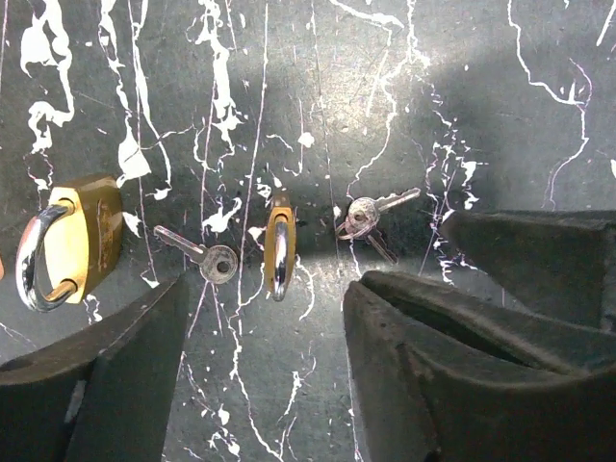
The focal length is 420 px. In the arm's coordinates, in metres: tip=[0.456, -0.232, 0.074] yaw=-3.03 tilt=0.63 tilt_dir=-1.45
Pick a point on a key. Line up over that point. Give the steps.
Key: pixel (216, 259)
Where the gripper would land: (263, 261)
Gap right in the picture ≈ -0.023 m
Gap up in the picture ≈ -0.007 m
Picture right, in the arm's axes = (cos(yaw), sin(yaw)) = (cos(-3.03), sin(-3.03)) = (-0.994, -0.111)
Picture up, in the arm's axes = (-sin(yaw), cos(yaw)) = (0.111, -0.994)
Move = gap right · picture right + gap up · picture up = -0.023 · (-0.994, -0.111) + (-0.007) · (0.111, -0.994) = (0.022, 0.010) m
Target = tip + move = (0.456, -0.232) + (0.022, 0.010) = (0.478, -0.222) m
Distance to move = √(0.022² + 0.010²) = 0.024 m
Lined up to begin with (within 0.02 m)? 0.024 ≥ 0.02, so no
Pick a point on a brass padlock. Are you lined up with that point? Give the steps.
Brass padlock: pixel (77, 225)
Where the gripper would land: (263, 261)
Gap right in the picture ≈ -0.071 m
Gap up in the picture ≈ 0.018 m
Picture right, in the arm's axes = (cos(yaw), sin(yaw)) = (cos(-3.03), sin(-3.03)) = (-0.994, -0.111)
Picture up, in the arm's axes = (-sin(yaw), cos(yaw)) = (0.111, -0.994)
Move = gap right · picture right + gap up · picture up = -0.071 · (-0.994, -0.111) + 0.018 · (0.111, -0.994) = (0.073, -0.010) m
Target = tip + move = (0.456, -0.232) + (0.073, -0.010) = (0.529, -0.242) m
Distance to move = √(0.073² + (-0.010)²) = 0.074 m
Lined up (within 0.02 m)? 0.074 ≥ 0.02, so no
